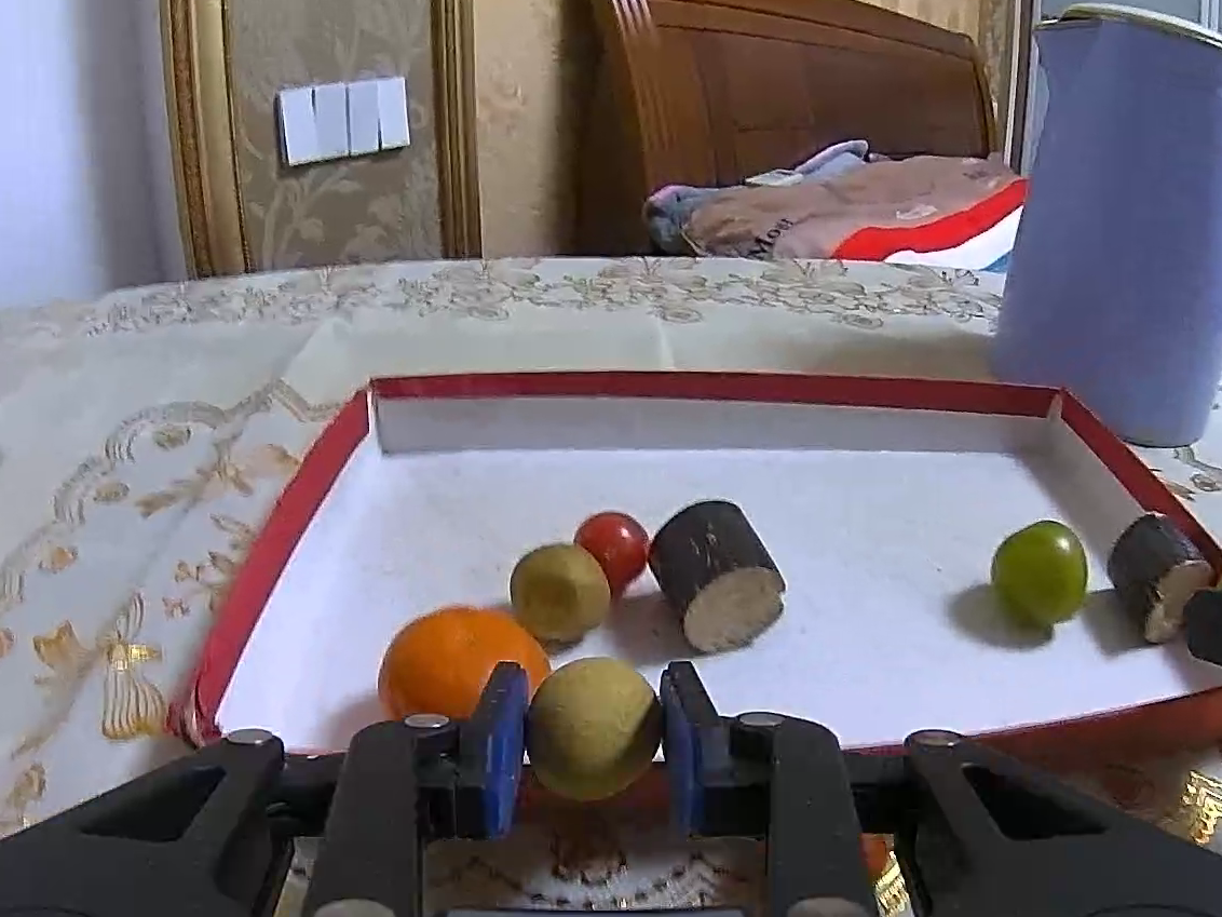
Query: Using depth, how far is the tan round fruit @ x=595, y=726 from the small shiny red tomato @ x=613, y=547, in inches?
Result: They're about 4.8 in apart.
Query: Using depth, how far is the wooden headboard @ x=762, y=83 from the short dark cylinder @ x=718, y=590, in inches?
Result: They're about 54.8 in apart.
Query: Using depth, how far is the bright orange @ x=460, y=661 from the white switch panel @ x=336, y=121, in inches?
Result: They're about 34.1 in apart.
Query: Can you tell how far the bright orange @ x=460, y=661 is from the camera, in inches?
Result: The bright orange @ x=460, y=661 sits about 7.5 in away.
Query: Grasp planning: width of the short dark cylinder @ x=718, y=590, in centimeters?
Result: 3.2 cm, roughly.
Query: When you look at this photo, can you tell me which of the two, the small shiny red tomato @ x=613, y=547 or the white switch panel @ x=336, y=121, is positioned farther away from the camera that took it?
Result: Looks like the white switch panel.
